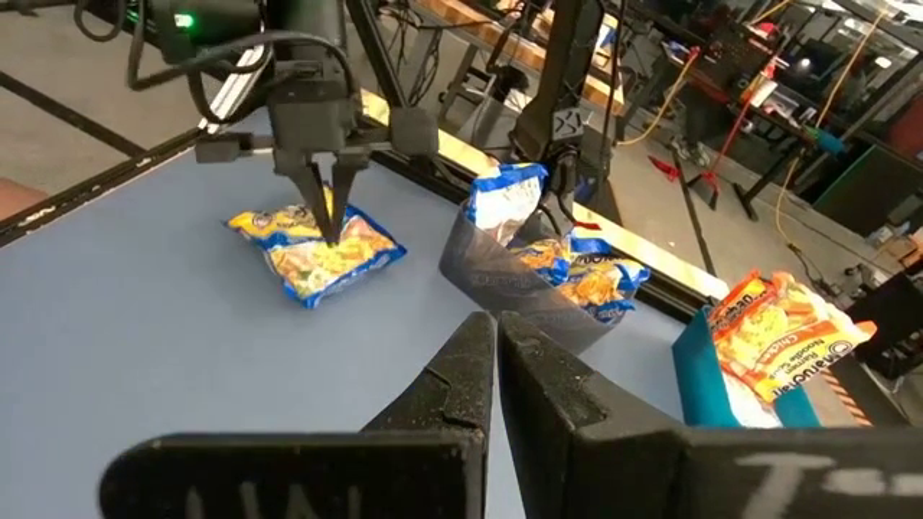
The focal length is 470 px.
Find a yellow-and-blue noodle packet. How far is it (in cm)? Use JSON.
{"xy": [607, 276], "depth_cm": 48.3}
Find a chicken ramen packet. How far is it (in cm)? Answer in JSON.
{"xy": [505, 199], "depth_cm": 48.2}
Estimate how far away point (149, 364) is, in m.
0.32
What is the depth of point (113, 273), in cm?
35.2
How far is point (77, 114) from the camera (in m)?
1.62
